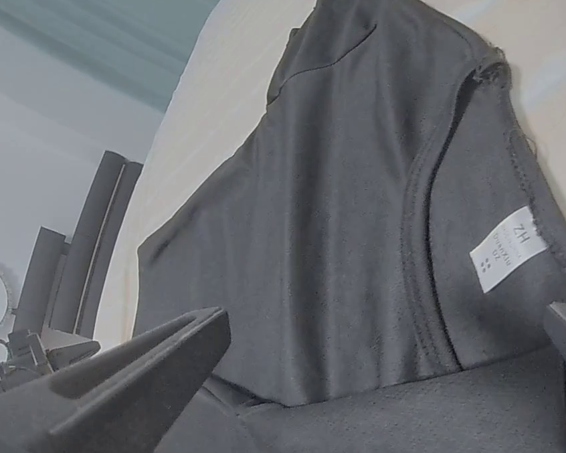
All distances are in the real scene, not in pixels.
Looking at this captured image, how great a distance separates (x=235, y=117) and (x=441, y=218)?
359 mm

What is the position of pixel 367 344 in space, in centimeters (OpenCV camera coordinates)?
(3.8, 5.8, 16.4)

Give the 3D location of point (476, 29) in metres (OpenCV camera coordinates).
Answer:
(0.105, -0.108, 0.151)

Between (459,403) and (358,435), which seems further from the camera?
(358,435)

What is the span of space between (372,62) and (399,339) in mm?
178

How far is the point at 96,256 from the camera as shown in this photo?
87.91 inches

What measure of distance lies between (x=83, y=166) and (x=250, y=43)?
2250 mm

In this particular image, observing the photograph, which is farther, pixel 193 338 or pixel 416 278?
pixel 416 278

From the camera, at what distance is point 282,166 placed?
271 millimetres

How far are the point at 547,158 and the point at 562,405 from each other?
0.301 feet

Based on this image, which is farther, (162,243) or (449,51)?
(162,243)

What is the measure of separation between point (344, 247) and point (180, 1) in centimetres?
202.6

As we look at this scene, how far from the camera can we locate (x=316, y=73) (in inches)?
10.32

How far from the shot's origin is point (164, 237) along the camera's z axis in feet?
1.647

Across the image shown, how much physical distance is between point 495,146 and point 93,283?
2.478 m

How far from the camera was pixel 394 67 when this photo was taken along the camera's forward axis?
185 millimetres

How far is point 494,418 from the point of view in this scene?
0.098 m

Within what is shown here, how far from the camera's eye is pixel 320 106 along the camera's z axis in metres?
0.250

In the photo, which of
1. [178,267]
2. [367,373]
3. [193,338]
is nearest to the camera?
[193,338]

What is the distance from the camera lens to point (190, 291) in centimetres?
37.6

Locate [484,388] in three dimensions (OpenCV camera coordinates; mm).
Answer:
(65, 60, 105)

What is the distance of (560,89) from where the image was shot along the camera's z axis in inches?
4.16

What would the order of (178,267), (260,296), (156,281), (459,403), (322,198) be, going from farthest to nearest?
(156,281) → (178,267) → (260,296) → (322,198) → (459,403)
